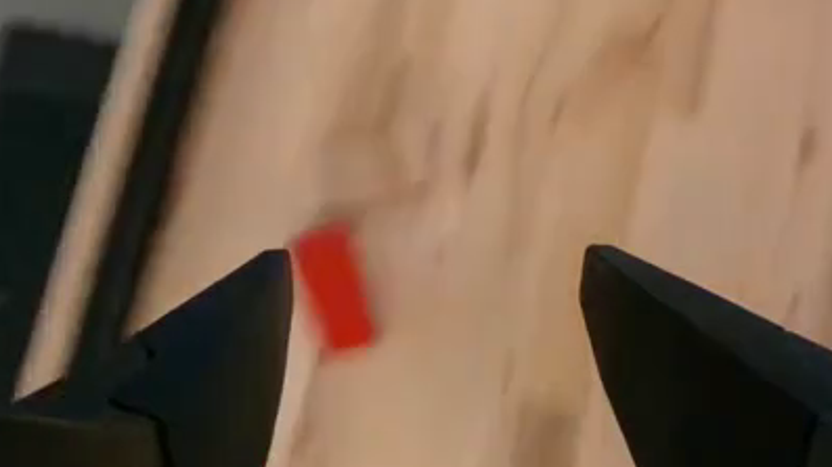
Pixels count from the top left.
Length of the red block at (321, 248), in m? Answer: 0.060 m.
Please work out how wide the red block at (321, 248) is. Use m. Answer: 0.026 m.
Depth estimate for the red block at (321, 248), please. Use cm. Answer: 32.5 cm.
